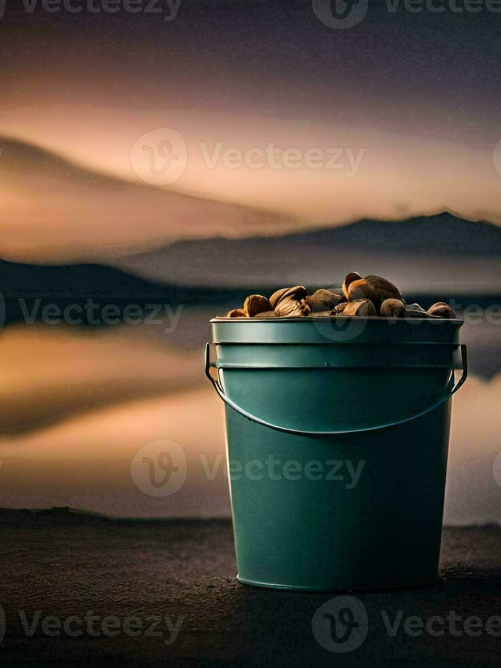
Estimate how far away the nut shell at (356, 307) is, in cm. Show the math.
Opposite edges: (332, 311), (376, 311)
Actual size ≈ 14.7 cm
Size in the image = 376 - 332 = 44 px
Focal length ≈ 1020 px
Distance from the camera = focal length · actual size / size in the image = 1020 · 14.7 / 44 = 340.8 cm
